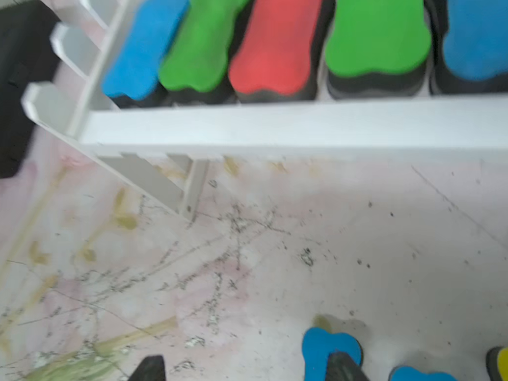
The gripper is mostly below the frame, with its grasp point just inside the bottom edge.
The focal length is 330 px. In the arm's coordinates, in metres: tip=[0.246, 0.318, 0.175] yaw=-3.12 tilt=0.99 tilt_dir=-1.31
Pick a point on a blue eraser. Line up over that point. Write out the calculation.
Blue eraser: pixel (320, 342)
Spot straight below the gripper: (321, 372)
Offset right in the picture ≈ 0.003 m
Offset up in the picture ≈ 0.017 m
Picture right, in the arm's axes = (cos(yaw), sin(yaw)) = (cos(-3.12), sin(-3.12)) = (-1.000, -0.022)
Picture up, in the arm's axes = (-sin(yaw), cos(yaw)) = (0.022, -1.000)
Move = offset right × picture right + offset up × picture up = 0.003 × (-1.000, -0.022) + 0.017 × (0.022, -1.000) = (-0.003, -0.017) m
Target = tip + move = (0.246, 0.318) + (-0.003, -0.017) = (0.243, 0.301) m
Length of the move = √((-0.003)² + (-0.017)²) = 0.017 m
Lined up before the move (within 0.02 m)? 0.017 < 0.02, so yes
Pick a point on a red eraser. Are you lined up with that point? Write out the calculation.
Red eraser: pixel (274, 66)
Spot straight below the gripper: (321, 372)
Offset right in the picture ≈ 0.013 m (as if seen from straight overhead; perspective puts the point's pixel left of the landing spot)
Offset up in the picture ≈ 0.110 m
Picture right, in the arm's axes = (cos(yaw), sin(yaw)) = (cos(-3.12), sin(-3.12)) = (-1.000, -0.022)
Picture up, in the arm's axes = (-sin(yaw), cos(yaw)) = (0.022, -1.000)
Move = offset right × picture right + offset up × picture up = 0.013 × (-1.000, -0.022) + 0.110 × (0.022, -1.000) = (-0.011, -0.110) m
Target = tip + move = (0.246, 0.318) + (-0.011, -0.110) = (0.235, 0.208) m
Length of the move = √((-0.011)² + (-0.110)²) = 0.111 m
Lined up (within 0.02 m)? 0.111 ≥ 0.02, so no
